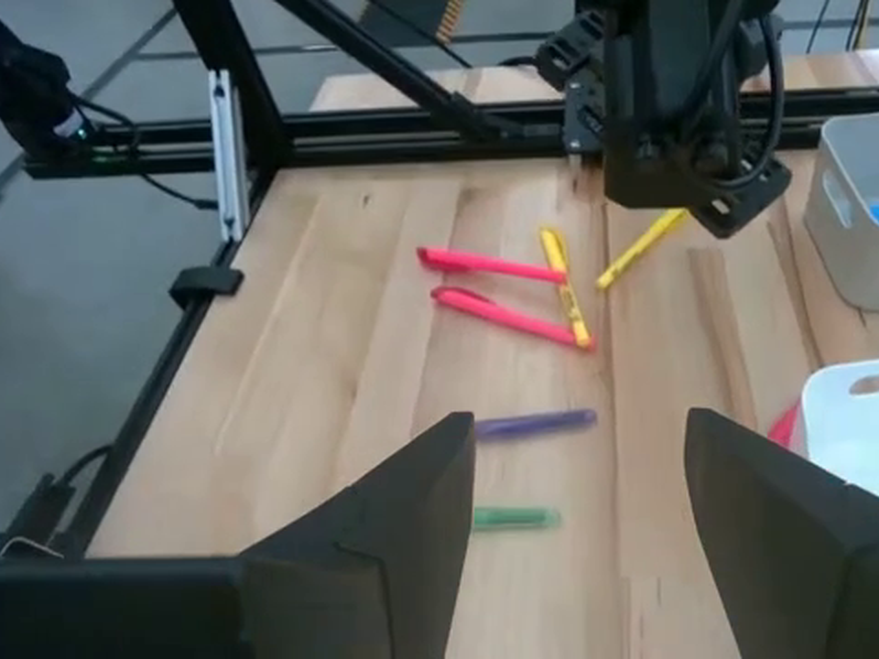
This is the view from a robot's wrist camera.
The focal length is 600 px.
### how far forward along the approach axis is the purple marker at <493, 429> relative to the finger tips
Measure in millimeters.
253 mm

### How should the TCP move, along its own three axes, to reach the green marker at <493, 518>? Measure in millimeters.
31 mm left / 177 mm down / 203 mm forward

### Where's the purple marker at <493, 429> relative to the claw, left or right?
left

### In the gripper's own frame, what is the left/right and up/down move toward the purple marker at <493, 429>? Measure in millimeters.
33 mm left / 144 mm down

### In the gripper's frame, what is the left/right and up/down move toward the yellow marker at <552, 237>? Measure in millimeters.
10 mm right / 45 mm down

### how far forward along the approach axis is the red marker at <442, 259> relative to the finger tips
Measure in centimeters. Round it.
39 cm

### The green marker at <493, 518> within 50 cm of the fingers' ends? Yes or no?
yes

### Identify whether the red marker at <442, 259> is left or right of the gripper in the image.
left

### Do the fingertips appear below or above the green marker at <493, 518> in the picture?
above

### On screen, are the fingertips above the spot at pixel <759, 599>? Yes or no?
yes

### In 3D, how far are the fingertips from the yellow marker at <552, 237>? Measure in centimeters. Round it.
41 cm

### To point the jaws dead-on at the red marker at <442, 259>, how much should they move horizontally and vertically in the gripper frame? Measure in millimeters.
82 mm left / 60 mm down

